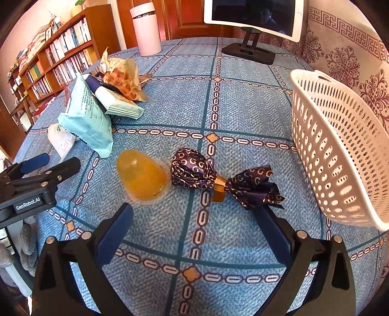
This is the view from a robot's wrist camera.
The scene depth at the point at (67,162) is 116mm.
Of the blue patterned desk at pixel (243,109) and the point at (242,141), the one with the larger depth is the blue patterned desk at pixel (243,109).
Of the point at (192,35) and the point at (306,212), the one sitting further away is the point at (192,35).
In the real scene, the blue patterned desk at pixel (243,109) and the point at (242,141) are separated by 54mm, point to point.
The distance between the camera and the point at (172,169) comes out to 109mm.
